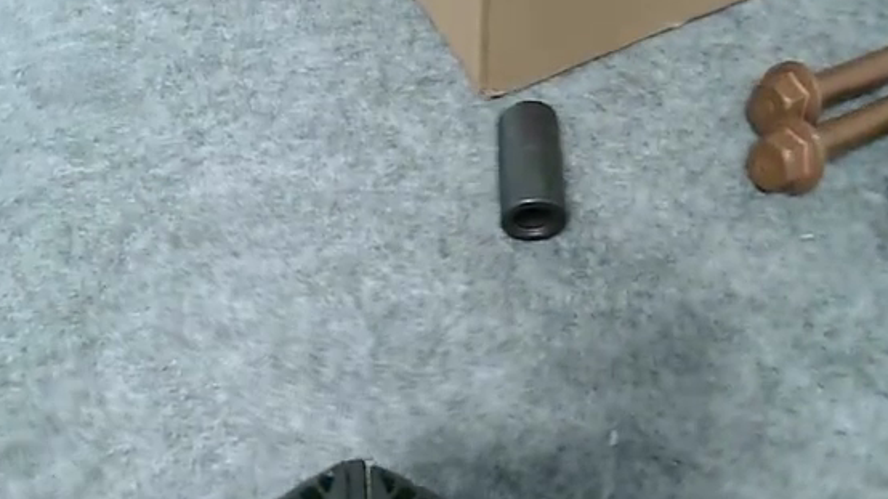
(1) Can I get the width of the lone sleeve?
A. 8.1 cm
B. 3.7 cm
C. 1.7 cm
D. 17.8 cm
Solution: C.
